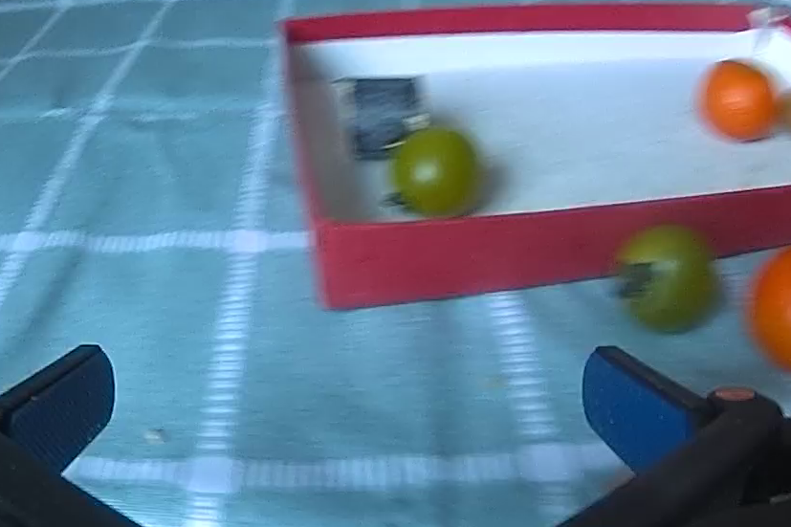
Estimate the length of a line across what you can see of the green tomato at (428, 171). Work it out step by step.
Actual size ~ 3.3 cm
Edge pixels: (390, 171), (481, 171)
Size in pixels = 481 - 390 = 91 px
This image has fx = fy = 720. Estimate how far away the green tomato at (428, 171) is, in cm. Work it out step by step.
Distance = focal length * actual size / size in pixels = 720 * 3.3 / 91 = 26.1 cm
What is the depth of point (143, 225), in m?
0.275
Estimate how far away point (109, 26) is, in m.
0.483
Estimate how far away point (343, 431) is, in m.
0.190
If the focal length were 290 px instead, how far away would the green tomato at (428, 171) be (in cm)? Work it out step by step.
Distance = focal length * actual size / size in pixels = 290 * 3.3 / 91 = 10.5 cm
